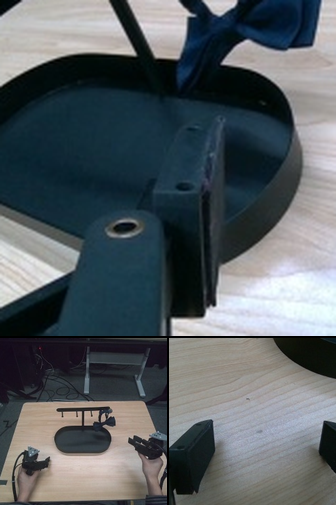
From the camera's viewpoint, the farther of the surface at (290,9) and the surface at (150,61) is the surface at (150,61).
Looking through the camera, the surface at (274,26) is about 8.9 in away.
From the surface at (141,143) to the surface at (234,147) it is 3.0 in.
